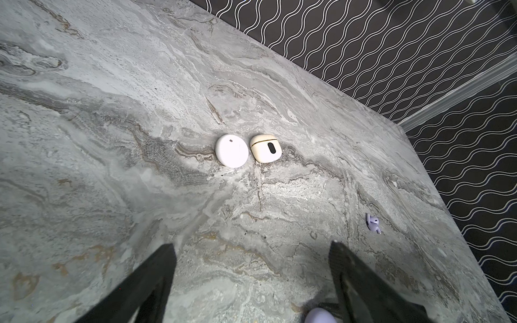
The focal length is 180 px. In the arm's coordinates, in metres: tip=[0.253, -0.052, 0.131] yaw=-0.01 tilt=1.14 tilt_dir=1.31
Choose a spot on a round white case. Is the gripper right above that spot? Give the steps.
Round white case: at (231, 151)
Spot straight below the gripper: (194, 271)
Error right in the image ≈ 0.023 m
Error up in the image ≈ 0.133 m
Image right, in the arm's axes = (cos(yaw), sin(yaw)) = (cos(-0.01), sin(-0.01)) = (1.000, -0.010)
Image up, in the arm's axes = (-sin(yaw), cos(yaw)) = (0.010, 1.000)
Move = error right * image right + error up * image up = 0.023 * (1.000, -0.010) + 0.133 * (0.010, 1.000) = (0.024, 0.133) m
Goal = tip + move = (0.253, -0.052) + (0.024, 0.133) = (0.277, 0.081) m
Length of the move = sqrt(0.024^2 + 0.133^2) = 0.135 m
Lined up (within 0.02 m)? 0.135 >= 0.02, so no
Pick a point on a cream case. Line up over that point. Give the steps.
Cream case: at (266, 148)
Spot straight below the gripper: (194, 271)
Error right in the image ≈ 0.078 m
Error up in the image ≈ 0.154 m
Image right, in the arm's axes = (cos(yaw), sin(yaw)) = (cos(-0.01), sin(-0.01)) = (1.000, -0.010)
Image up, in the arm's axes = (-sin(yaw), cos(yaw)) = (0.010, 1.000)
Move = error right * image right + error up * image up = 0.078 * (1.000, -0.010) + 0.154 * (0.010, 1.000) = (0.080, 0.153) m
Goal = tip + move = (0.253, -0.052) + (0.080, 0.153) = (0.333, 0.101) m
Length of the move = sqrt(0.080^2 + 0.153^2) = 0.173 m
Already lined up (within 0.02 m)? 0.173 >= 0.02, so no
